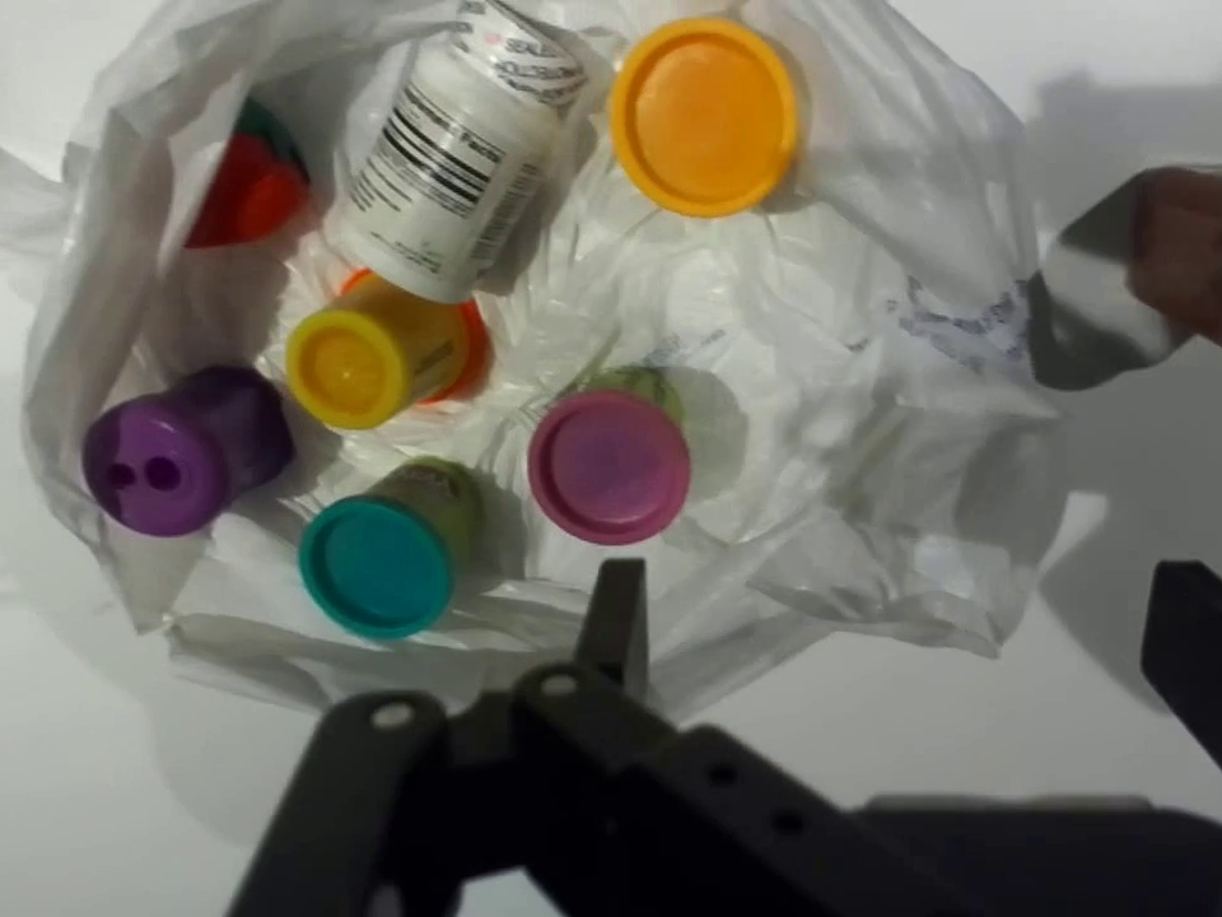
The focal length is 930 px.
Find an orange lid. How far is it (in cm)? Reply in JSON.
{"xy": [705, 116], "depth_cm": 25.2}
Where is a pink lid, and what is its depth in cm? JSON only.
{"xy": [609, 469], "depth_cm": 29.3}
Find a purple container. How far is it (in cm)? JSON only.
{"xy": [181, 451], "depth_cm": 29.0}
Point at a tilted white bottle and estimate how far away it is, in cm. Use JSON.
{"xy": [453, 167], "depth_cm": 26.6}
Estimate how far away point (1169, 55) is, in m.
0.28
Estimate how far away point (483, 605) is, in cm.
35.1
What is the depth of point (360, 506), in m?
0.30
